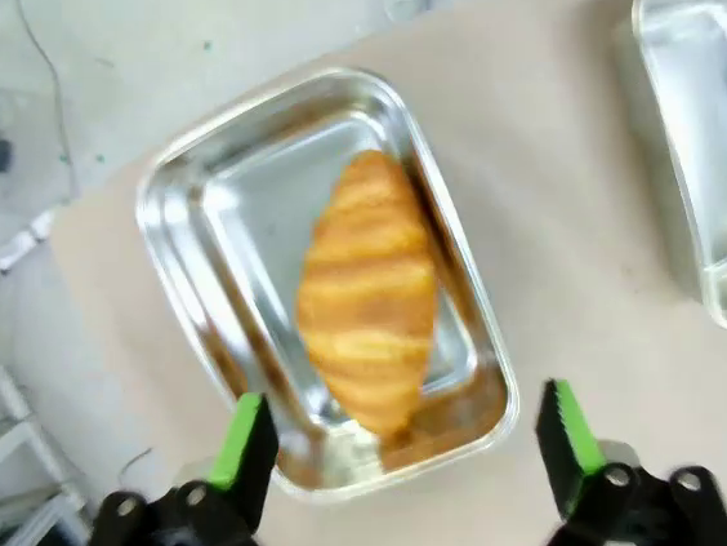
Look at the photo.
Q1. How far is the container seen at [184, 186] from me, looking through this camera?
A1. 21.7 cm.

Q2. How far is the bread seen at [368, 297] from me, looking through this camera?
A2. 20.2 cm.

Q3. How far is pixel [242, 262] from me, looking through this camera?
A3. 24.8 cm.

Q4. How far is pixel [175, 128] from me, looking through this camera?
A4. 112.7 cm.

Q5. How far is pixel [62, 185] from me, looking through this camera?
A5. 117.6 cm.

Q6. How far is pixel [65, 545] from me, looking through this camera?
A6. 117.8 cm.

